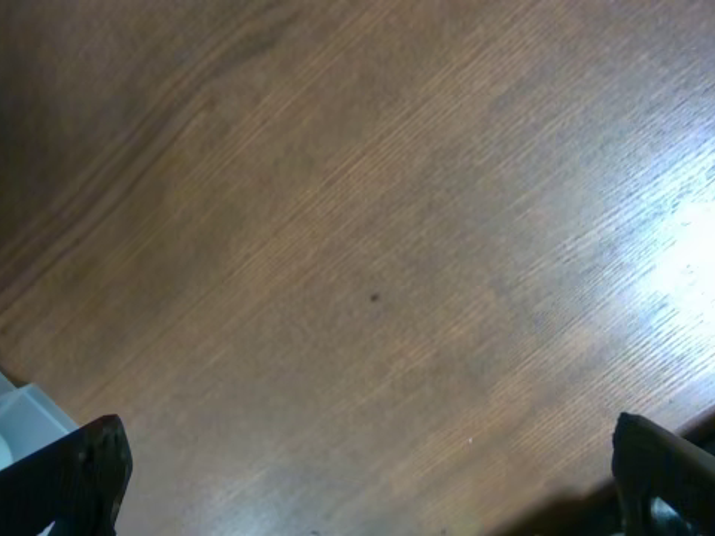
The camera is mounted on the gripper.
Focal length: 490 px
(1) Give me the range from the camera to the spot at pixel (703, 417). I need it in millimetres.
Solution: 271 mm.
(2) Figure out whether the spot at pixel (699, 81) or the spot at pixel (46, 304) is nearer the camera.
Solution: The spot at pixel (699, 81).
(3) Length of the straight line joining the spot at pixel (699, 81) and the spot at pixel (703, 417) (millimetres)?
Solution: 183 mm.
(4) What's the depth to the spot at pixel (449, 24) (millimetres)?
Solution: 241 mm.
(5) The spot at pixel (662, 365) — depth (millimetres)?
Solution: 267 mm.
